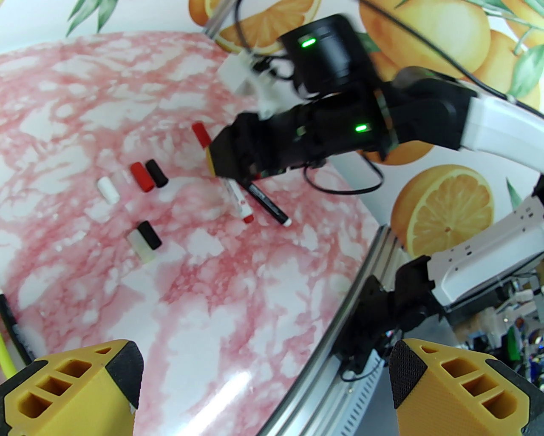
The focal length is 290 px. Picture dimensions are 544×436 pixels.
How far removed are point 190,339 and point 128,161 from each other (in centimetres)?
22.9

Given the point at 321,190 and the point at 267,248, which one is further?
the point at 321,190

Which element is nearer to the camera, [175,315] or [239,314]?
[175,315]

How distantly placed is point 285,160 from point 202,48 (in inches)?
20.57

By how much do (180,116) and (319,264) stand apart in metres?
0.327

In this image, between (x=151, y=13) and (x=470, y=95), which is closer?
(x=470, y=95)

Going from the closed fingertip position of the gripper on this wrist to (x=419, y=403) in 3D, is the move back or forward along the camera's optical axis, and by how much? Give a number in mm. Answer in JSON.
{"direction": "back", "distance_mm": 27}

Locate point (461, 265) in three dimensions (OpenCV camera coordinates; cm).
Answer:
(24.7, 5.8, 28.9)

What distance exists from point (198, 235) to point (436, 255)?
0.317 m

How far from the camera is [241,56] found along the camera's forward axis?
274 millimetres

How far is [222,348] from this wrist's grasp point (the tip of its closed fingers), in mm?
217

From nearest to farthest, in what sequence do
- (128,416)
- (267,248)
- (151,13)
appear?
(128,416)
(267,248)
(151,13)

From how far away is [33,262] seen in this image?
205 millimetres

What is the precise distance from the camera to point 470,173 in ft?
1.667

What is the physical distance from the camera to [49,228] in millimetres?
231

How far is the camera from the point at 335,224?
53.2 centimetres

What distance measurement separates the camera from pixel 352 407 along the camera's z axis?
330 millimetres

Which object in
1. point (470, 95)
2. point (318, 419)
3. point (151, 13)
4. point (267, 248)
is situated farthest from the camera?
point (151, 13)

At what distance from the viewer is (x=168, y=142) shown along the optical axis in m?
0.389

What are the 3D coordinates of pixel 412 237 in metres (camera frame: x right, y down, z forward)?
(0.375, 0.045, 0.655)

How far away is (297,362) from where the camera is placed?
32.8 centimetres

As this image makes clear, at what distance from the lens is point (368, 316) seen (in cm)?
40.4

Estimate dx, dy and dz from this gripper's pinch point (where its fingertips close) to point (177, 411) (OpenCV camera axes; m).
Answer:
(-0.078, 0.138, 0.126)

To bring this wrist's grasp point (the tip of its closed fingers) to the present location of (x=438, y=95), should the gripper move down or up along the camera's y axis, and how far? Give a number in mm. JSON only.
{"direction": "up", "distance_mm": 140}

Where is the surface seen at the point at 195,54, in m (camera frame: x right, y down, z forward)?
(-0.159, -0.381, 0.571)

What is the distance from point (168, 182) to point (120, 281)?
148 millimetres
